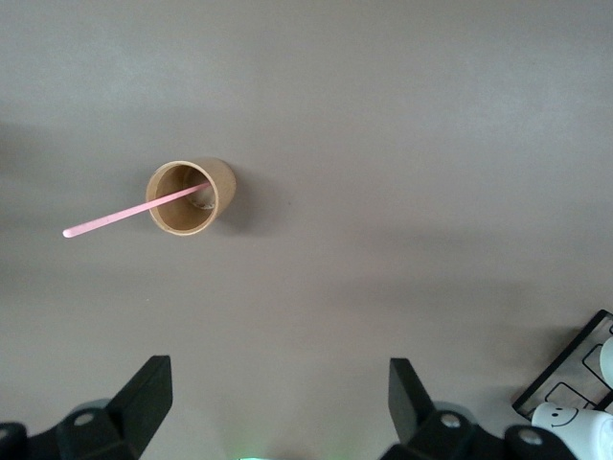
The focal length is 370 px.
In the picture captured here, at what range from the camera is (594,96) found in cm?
52.0

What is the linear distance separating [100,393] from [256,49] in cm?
58.6

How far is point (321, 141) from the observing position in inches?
20.45

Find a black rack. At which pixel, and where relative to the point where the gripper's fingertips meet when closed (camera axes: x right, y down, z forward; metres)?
[575,368], offset (0.461, 0.172, 0.456)

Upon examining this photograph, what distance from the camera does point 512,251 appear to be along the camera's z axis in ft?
1.877

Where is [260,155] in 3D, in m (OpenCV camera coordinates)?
(-0.068, -0.106, 0.521)

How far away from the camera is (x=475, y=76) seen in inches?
19.95

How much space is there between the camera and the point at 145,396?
0.410 feet

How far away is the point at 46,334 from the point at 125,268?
6.82 inches

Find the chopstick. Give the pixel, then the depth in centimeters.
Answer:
(115,218), 34.3 centimeters

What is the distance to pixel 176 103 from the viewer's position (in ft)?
1.637

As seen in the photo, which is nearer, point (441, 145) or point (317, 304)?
point (441, 145)

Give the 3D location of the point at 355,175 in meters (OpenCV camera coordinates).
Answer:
(0.068, -0.080, 0.533)

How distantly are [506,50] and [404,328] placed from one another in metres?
0.430

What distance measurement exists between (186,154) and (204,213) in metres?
0.089

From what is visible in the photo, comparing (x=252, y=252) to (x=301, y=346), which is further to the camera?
(x=301, y=346)

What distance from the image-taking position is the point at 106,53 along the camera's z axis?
480 millimetres

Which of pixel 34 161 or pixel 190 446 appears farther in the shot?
pixel 190 446

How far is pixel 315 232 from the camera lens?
21.70 inches

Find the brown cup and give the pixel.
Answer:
(192, 195)
